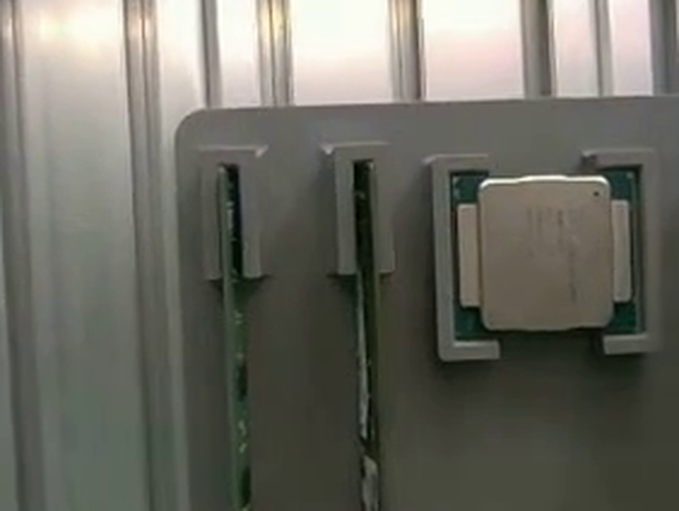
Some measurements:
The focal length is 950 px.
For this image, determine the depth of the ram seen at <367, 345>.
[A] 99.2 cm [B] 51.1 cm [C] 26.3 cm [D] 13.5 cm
[C] 26.3 cm

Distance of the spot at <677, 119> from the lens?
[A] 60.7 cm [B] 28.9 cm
[B] 28.9 cm

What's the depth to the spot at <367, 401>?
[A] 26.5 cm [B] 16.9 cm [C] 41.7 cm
[A] 26.5 cm

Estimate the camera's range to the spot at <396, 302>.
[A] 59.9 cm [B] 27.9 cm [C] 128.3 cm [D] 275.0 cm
[B] 27.9 cm

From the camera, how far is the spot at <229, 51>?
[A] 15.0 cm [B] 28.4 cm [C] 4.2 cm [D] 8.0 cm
[B] 28.4 cm

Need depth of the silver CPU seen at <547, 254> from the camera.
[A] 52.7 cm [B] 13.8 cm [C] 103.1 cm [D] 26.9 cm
[D] 26.9 cm

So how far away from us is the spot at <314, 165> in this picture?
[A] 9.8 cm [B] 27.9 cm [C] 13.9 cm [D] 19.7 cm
[B] 27.9 cm

